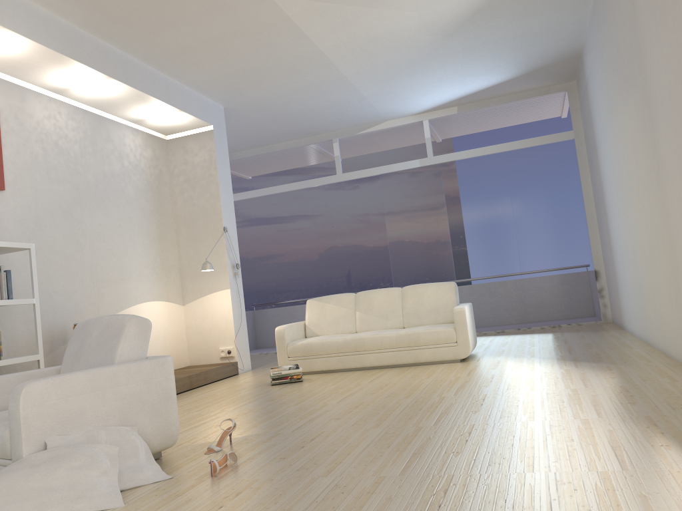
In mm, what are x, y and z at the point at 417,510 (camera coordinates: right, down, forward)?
(278, 919, 2132)

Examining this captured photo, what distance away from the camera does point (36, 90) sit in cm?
585

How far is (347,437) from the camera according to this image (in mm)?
3376

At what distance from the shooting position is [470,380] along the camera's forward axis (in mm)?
4873

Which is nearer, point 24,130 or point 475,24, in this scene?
point 24,130

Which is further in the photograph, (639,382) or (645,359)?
(645,359)

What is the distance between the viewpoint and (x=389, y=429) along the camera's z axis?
345cm

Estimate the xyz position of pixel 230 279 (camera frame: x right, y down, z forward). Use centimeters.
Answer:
(-142, 31, 759)

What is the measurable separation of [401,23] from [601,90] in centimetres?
231

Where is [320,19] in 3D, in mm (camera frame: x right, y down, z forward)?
(-209, -2358, 5898)

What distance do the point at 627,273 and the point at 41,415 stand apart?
5905 millimetres

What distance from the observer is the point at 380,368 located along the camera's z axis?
6336mm

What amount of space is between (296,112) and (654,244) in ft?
17.7

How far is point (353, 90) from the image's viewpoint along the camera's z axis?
8.04 meters

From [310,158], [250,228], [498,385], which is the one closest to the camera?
[498,385]

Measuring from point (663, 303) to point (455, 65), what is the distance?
4103 millimetres

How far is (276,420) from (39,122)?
12.9 ft

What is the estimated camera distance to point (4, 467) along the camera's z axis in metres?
2.85

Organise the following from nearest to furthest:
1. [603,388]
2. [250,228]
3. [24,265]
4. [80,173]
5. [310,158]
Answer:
[603,388] → [24,265] → [80,173] → [310,158] → [250,228]

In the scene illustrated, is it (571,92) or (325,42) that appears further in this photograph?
(571,92)

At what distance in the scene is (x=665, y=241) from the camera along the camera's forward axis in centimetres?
443

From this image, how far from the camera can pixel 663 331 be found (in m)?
4.97

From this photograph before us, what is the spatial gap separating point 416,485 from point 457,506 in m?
0.31
